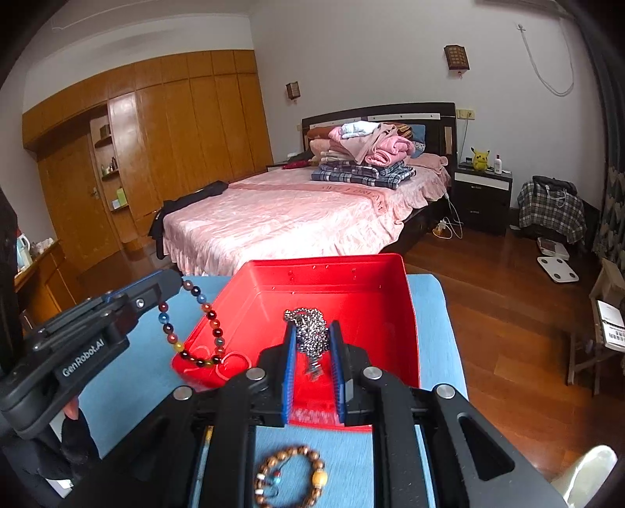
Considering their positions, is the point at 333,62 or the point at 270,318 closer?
the point at 270,318

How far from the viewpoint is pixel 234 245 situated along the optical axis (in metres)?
0.75

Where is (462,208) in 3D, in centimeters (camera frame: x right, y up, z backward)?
(117.0, 44.8, -157.5)

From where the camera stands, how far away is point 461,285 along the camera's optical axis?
3.573ft

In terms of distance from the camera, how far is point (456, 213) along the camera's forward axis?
162.0cm

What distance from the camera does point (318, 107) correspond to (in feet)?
8.24

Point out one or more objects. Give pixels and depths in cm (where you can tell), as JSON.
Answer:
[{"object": "red tin box", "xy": [406, 313], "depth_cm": 25.6}, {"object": "blue-covered table", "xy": [433, 313], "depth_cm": 31.4}, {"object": "wooden bead bracelet", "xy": [291, 479]}, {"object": "multicoloured bead bracelet", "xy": [195, 333]}, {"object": "bunched silver chain necklace", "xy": [308, 333]}]

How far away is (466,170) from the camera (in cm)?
142.1

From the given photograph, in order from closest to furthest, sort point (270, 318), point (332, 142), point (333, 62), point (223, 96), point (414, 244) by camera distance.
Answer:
1. point (270, 318)
2. point (332, 142)
3. point (414, 244)
4. point (333, 62)
5. point (223, 96)

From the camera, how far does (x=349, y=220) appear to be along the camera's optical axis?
97.5cm

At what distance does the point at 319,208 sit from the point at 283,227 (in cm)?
22.9

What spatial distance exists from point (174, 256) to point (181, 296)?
3.811 feet

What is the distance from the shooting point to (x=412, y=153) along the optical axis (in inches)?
49.41

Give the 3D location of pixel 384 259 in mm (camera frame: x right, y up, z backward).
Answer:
(103, 10, -336)

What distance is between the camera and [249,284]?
1.264 ft

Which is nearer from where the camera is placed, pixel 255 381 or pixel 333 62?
pixel 255 381

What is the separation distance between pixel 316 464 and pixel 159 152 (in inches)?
132.09

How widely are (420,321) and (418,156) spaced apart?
1.91 m
